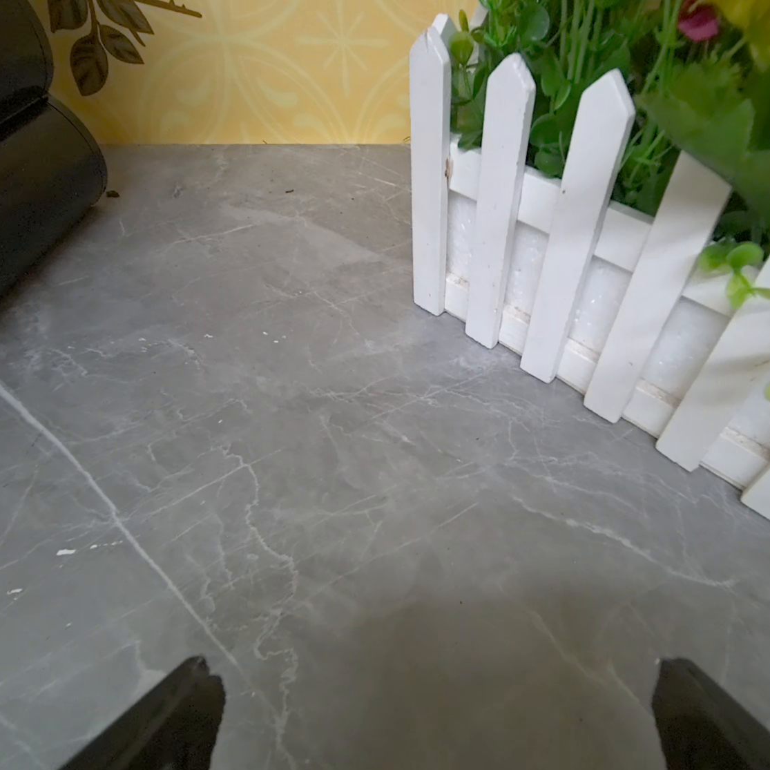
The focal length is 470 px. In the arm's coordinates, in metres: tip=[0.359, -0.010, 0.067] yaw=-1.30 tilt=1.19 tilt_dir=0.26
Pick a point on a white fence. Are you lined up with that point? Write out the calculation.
White fence: pixel (579, 250)
Going straight down, the gripper lands at: (424, 741)
Offset right in the image ≈ 0.056 m
Offset up in the image ≈ 0.140 m
Image right, in the arm's axes = (cos(yaw), sin(yaw)) = (cos(-1.30), sin(-1.30)) = (0.267, -0.964)
Image up, in the arm's axes = (-sin(yaw), cos(yaw)) = (0.964, 0.267)
Move = offset right × image right + offset up × image up = 0.056 × (0.267, -0.964) + 0.140 × (0.964, 0.267) = (0.150, -0.017) m
Target = tip + move = (0.359, -0.010) + (0.150, -0.017) = (0.509, -0.027) m
Distance to move = √(0.150² + (-0.017)²) = 0.151 m
Lined up (within 0.02 m)? 0.151 ≥ 0.02, so no
